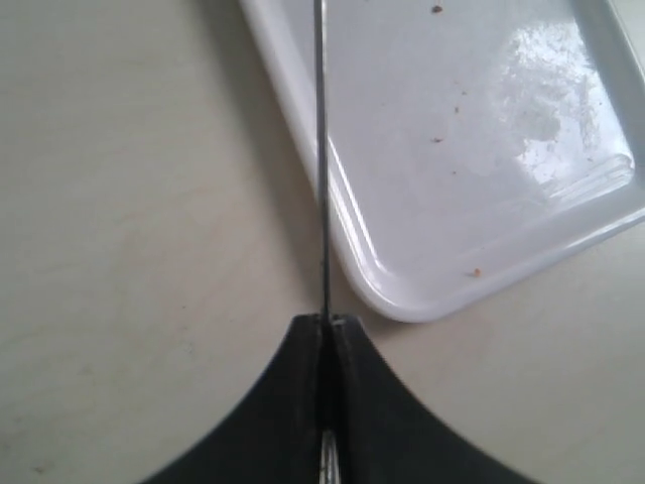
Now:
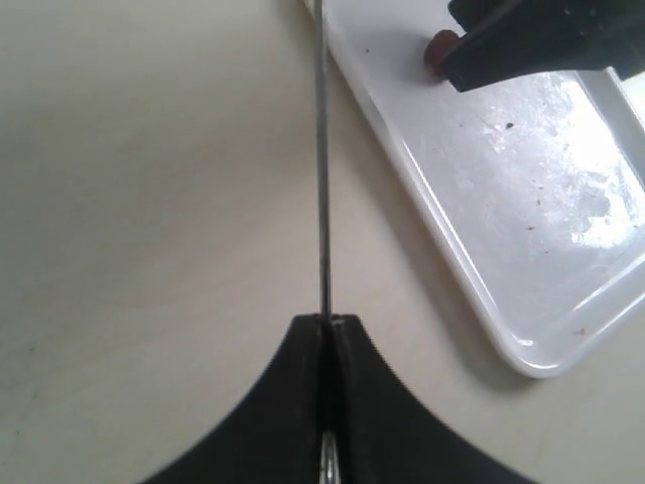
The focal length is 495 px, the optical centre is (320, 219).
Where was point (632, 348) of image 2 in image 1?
[550, 305]
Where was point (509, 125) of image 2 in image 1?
[436, 9]
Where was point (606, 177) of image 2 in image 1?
[562, 94]
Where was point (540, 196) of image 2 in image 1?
[461, 103]
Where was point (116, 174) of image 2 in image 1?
out of view
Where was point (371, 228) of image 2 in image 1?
[210, 108]
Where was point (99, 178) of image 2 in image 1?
out of view
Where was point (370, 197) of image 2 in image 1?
[217, 69]
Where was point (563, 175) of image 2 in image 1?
[501, 83]
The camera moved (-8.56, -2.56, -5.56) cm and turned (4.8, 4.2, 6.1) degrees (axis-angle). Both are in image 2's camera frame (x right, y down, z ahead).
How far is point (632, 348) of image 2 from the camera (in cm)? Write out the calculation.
Match in image 1: (550, 305)
Lens distortion: small
Without the rotation = (550, 305) rotated by (-4.8, -4.2, -6.1) degrees = (520, 322)
Parallax in x = 520 - 632 = -112 px
Pixels from centre = 520 - 320 = 200 px
Depth = (focal length * move right - pixels from centre * move ahead) / parallax = (495 * (-8.56) - 200 * (-5.56)) / (-112) = (-4237.2 - (-1112)) / (-112) = -3125.2 / (-112) = 27.9 cm
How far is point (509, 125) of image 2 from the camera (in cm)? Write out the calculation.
Match in image 1: (436, 9)
Lens distortion: small
Without the rotation = (436, 9) rotated by (-4.8, -4.2, -6.1) degrees = (376, 50)
Parallax in x = 376 - 509 = -133 px
Pixels from centre = 376 - 320 = 56 px
Depth = (focal length * move right - pixels from centre * move ahead) / parallax = (495 * (-8.56) - 56 * (-5.56)) / (-133) = (-4237.2 - (-311.36)) / (-133) = -3925.84 / (-133) = 29.5 cm
